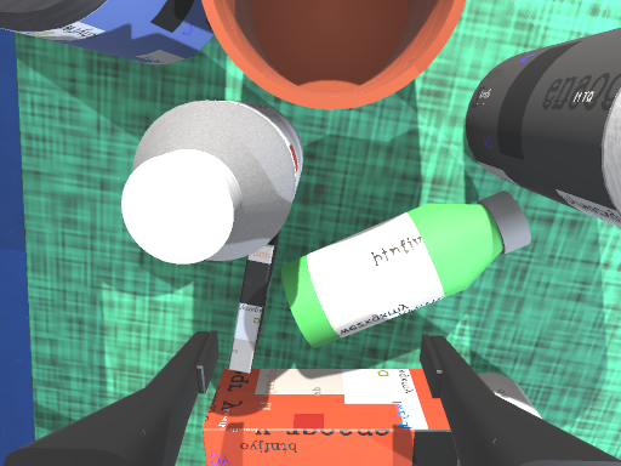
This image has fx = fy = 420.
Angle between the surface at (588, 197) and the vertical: 0 deg
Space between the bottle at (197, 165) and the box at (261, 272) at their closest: 7 millimetres
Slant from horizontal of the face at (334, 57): 0 deg
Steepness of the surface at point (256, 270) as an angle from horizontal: 0 deg
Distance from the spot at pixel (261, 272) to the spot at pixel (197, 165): 103 millimetres
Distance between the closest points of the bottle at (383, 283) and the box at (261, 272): 5 millimetres
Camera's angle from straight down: 17 deg
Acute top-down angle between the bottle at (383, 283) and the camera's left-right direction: 25 deg
